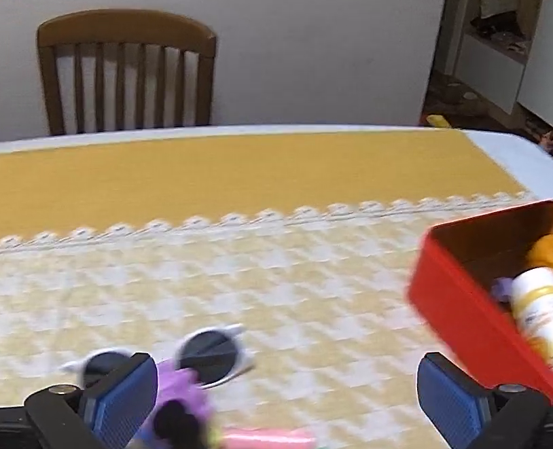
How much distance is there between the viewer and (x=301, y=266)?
0.43m

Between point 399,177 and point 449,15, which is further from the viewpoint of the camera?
point 449,15

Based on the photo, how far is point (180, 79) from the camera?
1.09 m

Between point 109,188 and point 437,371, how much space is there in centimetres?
44.3

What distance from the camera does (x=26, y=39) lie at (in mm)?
1068

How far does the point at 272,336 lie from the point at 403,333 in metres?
0.10

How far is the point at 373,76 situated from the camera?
141.1 cm

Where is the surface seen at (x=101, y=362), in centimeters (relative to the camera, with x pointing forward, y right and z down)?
(29.0, -10.7, 8.3)

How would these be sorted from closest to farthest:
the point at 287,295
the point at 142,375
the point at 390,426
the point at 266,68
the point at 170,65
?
the point at 142,375 → the point at 390,426 → the point at 287,295 → the point at 170,65 → the point at 266,68

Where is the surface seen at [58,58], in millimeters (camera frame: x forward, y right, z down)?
(1115, -532, -407)

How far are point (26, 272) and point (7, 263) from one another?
0.084ft

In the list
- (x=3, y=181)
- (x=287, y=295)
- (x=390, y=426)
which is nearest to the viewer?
(x=390, y=426)

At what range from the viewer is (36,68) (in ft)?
3.67

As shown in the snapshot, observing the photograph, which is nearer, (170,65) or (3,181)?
(3,181)

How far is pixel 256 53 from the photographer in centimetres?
127.4

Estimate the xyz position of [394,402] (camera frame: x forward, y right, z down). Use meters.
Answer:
(0.326, 0.080, 0.121)

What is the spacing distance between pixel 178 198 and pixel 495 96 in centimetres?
278.2

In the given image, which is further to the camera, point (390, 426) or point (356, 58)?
point (356, 58)

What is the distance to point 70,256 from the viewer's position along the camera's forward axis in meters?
0.42

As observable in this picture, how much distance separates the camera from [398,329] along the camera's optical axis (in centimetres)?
38.2

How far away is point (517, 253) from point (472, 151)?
235 millimetres

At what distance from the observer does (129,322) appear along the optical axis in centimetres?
36.6

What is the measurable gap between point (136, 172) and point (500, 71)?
2760mm
